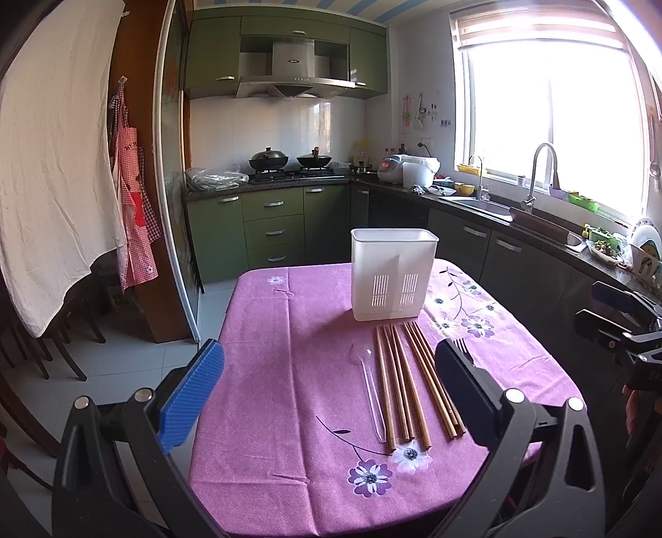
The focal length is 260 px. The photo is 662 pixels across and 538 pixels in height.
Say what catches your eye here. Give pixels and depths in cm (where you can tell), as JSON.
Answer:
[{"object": "clear plastic spoon", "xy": [370, 393]}, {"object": "purple flowered table", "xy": [269, 414], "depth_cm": 28.4}, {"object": "white slotted utensil holder", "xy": [393, 275], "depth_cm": 42.0}]

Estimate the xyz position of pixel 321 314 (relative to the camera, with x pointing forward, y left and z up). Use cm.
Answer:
(48.2, 1.3, -8.3)

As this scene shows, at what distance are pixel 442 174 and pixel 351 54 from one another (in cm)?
132.8

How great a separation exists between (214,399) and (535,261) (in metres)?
1.058

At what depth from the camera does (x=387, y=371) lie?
35.2 cm

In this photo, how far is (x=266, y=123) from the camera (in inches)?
77.95

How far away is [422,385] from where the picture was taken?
320 mm

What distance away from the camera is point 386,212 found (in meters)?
1.617

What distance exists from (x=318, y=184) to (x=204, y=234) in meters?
0.939

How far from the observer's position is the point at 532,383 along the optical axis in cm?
28.3

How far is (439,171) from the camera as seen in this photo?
68.33 inches

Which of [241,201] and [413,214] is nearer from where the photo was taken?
[413,214]

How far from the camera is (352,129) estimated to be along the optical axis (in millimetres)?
2335

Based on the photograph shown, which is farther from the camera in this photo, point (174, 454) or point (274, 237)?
point (274, 237)

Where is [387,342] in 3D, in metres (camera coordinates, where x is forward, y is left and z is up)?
(0.405, -0.098, -0.119)

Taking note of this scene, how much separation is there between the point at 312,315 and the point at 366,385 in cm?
18.8

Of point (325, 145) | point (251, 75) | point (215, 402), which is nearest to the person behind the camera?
point (215, 402)

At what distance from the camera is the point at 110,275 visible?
1.437 m
